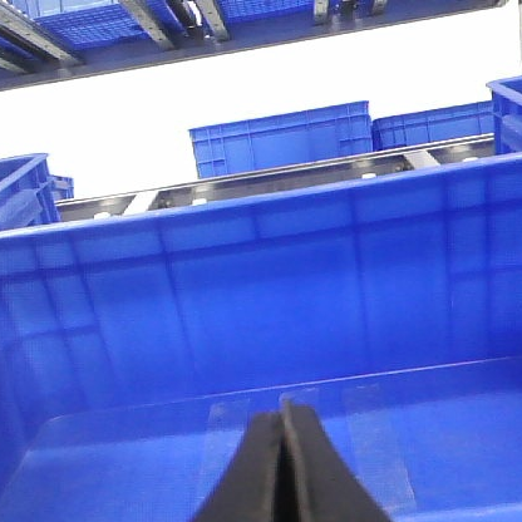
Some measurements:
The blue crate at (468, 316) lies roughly 36 cm from the fingertips.
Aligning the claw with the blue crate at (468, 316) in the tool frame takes 14 cm right and 11 cm down.
